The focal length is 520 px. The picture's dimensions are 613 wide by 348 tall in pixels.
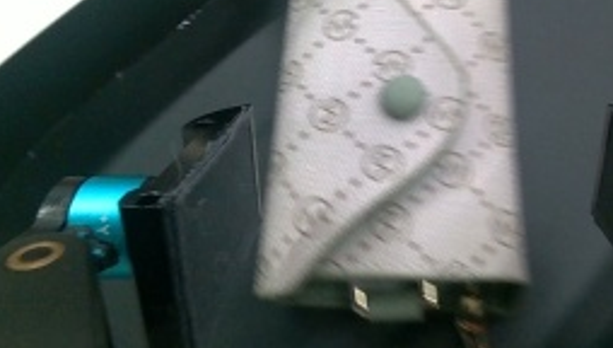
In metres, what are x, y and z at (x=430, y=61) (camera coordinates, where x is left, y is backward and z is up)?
(-0.030, -0.122, 0.027)

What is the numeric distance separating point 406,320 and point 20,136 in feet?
0.376

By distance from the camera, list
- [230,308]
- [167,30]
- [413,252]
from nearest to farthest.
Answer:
[413,252] < [230,308] < [167,30]

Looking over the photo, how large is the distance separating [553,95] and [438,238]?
6.3cm

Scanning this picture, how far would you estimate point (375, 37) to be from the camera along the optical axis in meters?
0.128

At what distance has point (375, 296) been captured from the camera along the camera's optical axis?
122mm

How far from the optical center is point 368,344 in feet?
0.430

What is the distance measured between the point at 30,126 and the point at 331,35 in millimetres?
87

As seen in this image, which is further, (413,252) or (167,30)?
(167,30)

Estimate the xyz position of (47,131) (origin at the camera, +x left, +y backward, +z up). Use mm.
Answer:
(73, -159, 12)

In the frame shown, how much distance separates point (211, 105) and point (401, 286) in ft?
0.255

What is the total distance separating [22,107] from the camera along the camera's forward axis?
148 mm

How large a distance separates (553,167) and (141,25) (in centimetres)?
12.4

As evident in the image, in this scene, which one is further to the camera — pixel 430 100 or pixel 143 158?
pixel 143 158

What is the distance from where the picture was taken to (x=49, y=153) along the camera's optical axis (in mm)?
159

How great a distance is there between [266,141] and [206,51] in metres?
0.037

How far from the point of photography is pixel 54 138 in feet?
0.525

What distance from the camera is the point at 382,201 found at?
0.115 meters

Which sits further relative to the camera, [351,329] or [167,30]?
[167,30]

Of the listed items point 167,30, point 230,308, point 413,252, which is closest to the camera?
point 413,252

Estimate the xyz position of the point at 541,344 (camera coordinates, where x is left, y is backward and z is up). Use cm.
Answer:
(-5.7, -12.3, -4.2)

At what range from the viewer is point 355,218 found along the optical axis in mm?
114

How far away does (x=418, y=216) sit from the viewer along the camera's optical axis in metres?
0.115
